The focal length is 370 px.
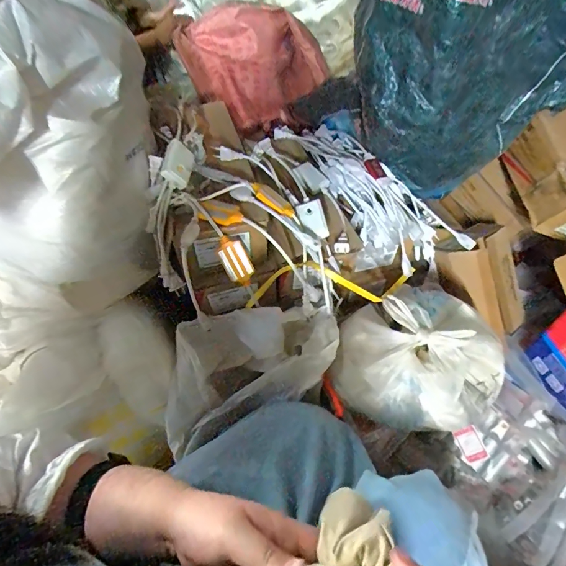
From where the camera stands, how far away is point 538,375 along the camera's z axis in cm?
85.7

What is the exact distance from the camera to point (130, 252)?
1.868ft

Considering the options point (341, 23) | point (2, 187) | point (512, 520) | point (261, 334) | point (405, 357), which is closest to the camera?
point (2, 187)

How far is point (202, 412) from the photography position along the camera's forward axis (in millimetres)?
663

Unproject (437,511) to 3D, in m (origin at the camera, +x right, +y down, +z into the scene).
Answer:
(0.178, 0.263, 0.423)

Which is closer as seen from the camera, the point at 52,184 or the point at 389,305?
the point at 52,184

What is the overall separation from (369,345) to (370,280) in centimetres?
27.0

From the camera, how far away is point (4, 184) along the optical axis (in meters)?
0.448

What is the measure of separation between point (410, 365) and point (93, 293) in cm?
50.6

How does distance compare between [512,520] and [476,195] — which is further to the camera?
[476,195]

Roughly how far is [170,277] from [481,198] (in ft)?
2.835

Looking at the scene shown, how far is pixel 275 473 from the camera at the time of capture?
51.3cm

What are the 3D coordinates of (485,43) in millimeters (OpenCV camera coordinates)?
(358, -425, 650)

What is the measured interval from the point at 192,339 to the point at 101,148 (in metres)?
0.338

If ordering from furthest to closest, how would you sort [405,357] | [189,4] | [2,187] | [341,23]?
[341,23] > [189,4] > [405,357] > [2,187]

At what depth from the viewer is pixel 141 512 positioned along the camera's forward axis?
0.310m

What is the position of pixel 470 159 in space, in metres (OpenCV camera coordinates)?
(0.422, -0.278, 0.828)

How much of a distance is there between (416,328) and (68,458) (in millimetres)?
494

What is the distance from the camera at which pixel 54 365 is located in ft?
1.885

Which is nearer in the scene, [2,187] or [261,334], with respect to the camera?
[2,187]

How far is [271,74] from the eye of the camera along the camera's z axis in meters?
1.006

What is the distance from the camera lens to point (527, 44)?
67.5 centimetres

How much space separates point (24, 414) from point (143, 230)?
1.040 feet
